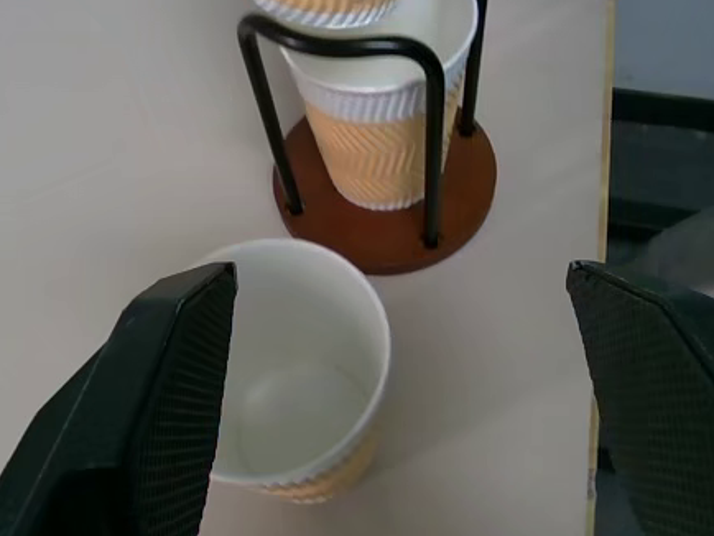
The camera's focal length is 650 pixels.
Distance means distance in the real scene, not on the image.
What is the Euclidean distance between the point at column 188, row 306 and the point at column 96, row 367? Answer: 0.015 m
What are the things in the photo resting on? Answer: A pale, plain tabletop
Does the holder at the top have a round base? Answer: Yes, its base is round.
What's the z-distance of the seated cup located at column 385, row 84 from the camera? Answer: 0.214 m
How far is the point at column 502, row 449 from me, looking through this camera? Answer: 0.255 m
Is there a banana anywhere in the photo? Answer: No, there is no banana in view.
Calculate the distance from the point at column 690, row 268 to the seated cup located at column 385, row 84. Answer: 0.380 m
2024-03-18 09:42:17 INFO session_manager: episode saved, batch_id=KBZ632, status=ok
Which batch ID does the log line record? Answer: KBZ632
